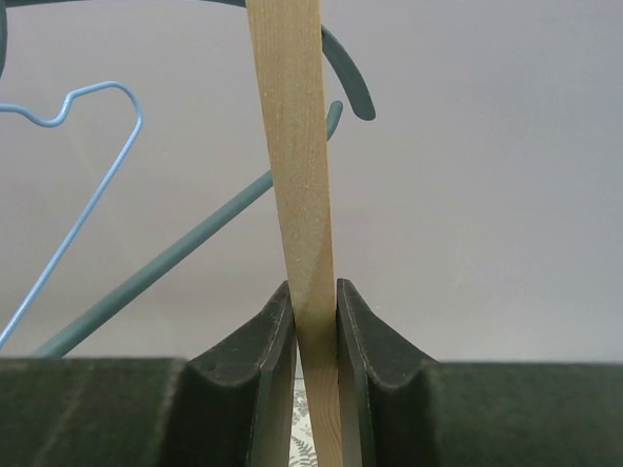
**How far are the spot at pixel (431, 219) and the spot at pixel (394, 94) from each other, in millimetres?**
Looks like 134 millimetres.

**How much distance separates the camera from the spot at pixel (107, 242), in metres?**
I'd estimate 0.467 metres.

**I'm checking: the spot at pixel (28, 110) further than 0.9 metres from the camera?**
No.

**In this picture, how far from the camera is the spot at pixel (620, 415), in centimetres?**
The spot at pixel (620, 415) sits about 3.1 centimetres away.

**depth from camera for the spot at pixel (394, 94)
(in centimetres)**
33.3 centimetres or so.

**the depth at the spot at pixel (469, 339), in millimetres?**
About 513 millimetres.

